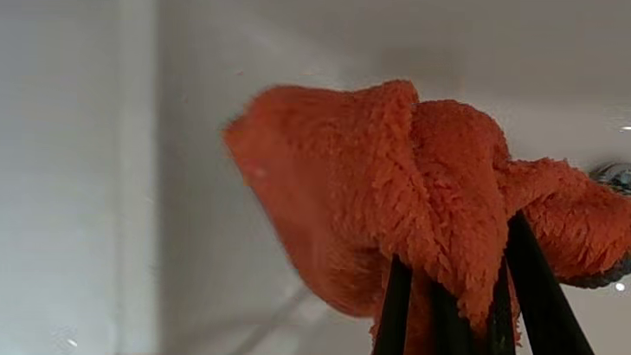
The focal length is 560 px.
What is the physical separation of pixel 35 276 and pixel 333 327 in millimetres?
156

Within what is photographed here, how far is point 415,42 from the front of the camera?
357 mm

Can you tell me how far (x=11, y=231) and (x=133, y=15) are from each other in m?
0.12

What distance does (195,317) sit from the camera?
0.28 metres

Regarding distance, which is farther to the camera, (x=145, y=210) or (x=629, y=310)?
(x=629, y=310)

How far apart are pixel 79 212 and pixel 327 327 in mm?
145

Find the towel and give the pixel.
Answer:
(409, 177)

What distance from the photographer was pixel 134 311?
9.72 inches

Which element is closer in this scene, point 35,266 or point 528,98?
point 35,266

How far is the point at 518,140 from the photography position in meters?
0.39

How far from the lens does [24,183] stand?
313mm

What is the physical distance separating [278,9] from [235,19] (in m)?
0.02

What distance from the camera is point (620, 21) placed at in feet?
1.11

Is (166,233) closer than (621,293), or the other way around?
(166,233)

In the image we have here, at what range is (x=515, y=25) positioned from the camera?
0.34m

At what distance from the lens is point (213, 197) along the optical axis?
0.992 feet

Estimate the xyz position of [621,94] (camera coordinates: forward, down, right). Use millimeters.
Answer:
(392, -62, 225)

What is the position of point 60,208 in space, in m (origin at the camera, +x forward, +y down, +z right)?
(0.310, 0.017, -0.126)
